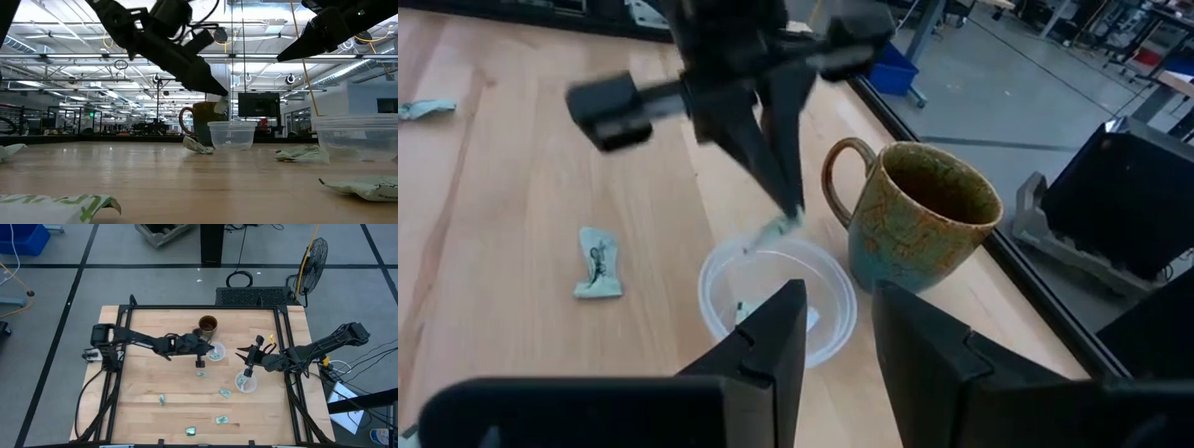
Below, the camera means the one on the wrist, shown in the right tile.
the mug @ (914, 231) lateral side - Right
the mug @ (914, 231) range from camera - 27 centimetres
